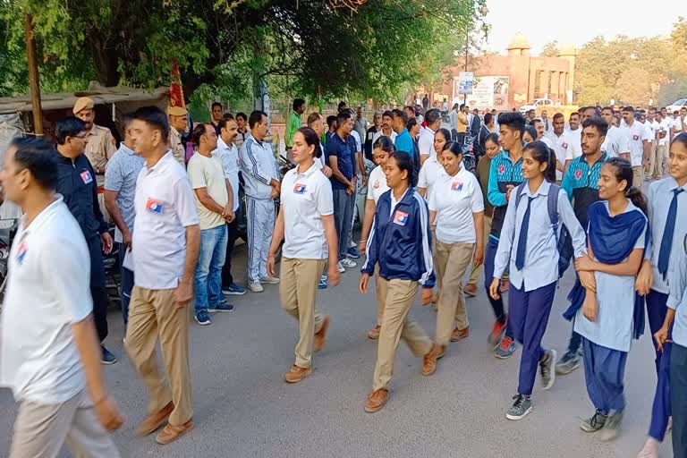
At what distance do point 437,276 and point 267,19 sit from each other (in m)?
6.28

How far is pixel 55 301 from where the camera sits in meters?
2.48

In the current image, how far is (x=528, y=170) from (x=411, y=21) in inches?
288

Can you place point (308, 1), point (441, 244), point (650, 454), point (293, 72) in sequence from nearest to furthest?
point (650, 454), point (441, 244), point (308, 1), point (293, 72)

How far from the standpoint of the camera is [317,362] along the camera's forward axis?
520 centimetres

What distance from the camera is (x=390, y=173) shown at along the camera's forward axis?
14.4 feet

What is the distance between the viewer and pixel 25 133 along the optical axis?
6.82m

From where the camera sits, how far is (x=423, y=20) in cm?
1086

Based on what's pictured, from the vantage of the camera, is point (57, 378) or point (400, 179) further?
point (400, 179)

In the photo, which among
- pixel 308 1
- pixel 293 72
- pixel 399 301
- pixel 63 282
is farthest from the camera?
pixel 293 72

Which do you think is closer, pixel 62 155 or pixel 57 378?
pixel 57 378

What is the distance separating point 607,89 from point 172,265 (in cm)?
6974

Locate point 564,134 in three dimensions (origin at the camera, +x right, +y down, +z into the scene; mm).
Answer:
(3462, -1476, 9805)

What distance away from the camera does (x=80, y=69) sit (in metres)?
9.77

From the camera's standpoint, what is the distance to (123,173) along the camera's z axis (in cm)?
532

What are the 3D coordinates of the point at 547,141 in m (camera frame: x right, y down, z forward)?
(3.08, -1.31, 9.45)

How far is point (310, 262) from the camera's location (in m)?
4.79

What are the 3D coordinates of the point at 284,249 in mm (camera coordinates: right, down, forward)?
(-456, 157, 4879)

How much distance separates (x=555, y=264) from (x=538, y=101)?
5183 cm

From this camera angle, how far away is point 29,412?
8.16 feet

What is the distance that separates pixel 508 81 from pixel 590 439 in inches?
2391

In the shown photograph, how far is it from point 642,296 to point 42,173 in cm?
338
